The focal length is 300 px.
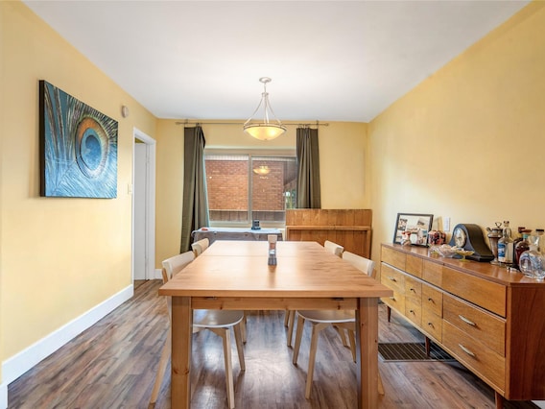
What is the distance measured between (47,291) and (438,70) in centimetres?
404

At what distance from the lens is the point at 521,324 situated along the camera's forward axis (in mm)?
1578

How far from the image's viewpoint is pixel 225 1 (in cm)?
203

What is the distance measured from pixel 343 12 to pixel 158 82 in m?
2.18

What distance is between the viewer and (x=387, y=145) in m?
4.19

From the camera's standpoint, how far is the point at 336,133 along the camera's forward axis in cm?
493

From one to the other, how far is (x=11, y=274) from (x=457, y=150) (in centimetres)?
364

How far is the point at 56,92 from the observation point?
2.41 meters

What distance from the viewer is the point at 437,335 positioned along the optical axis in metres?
2.24

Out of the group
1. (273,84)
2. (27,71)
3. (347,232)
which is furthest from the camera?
(347,232)

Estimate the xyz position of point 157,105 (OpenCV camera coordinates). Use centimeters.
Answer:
(-159, -138, 419)

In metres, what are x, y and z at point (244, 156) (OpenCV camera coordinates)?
(-0.48, -0.81, 5.14)

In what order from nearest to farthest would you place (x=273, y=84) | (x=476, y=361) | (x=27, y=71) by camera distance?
(x=476, y=361) < (x=27, y=71) < (x=273, y=84)

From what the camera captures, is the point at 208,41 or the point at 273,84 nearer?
the point at 208,41

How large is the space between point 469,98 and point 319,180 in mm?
2572

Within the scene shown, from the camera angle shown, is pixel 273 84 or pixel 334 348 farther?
pixel 273 84

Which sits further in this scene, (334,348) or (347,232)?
(347,232)

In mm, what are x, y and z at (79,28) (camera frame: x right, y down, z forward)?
(-1536, -1399, 2395)

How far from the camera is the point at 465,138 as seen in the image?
2.57 meters

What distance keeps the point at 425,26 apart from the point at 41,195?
3194mm

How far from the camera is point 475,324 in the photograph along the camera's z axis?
6.03ft

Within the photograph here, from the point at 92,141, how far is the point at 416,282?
324cm

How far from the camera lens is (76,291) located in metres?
2.78
